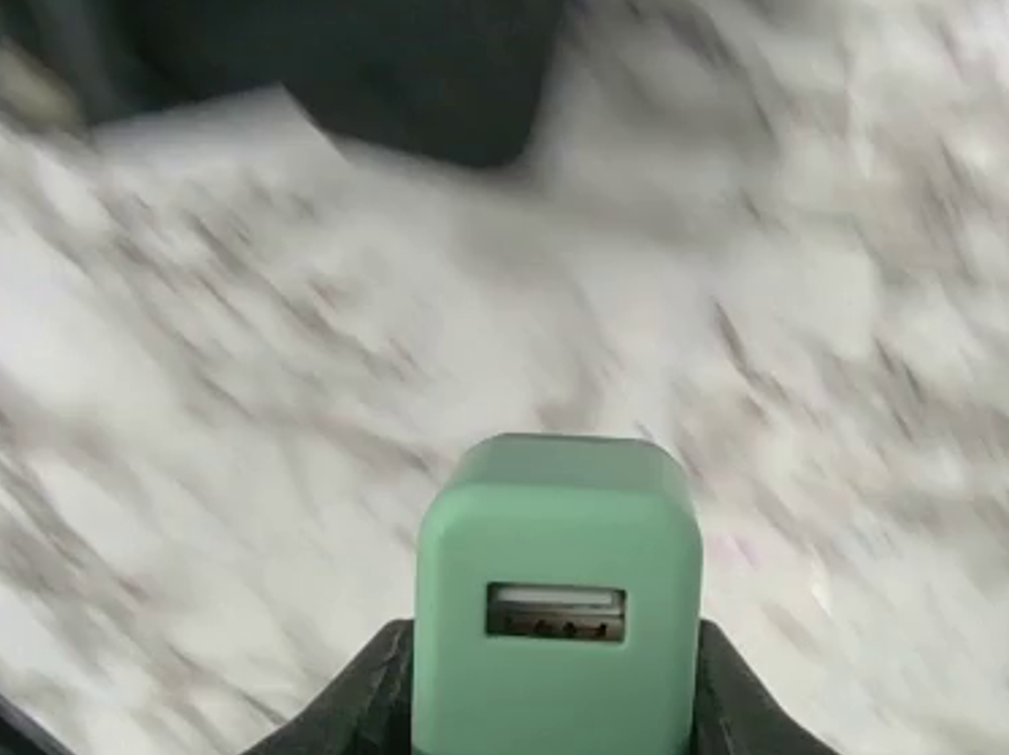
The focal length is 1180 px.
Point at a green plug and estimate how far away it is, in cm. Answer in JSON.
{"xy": [553, 707], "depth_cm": 10.7}
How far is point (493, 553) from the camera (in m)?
0.108
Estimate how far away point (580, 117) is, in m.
0.313
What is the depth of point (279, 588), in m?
0.380
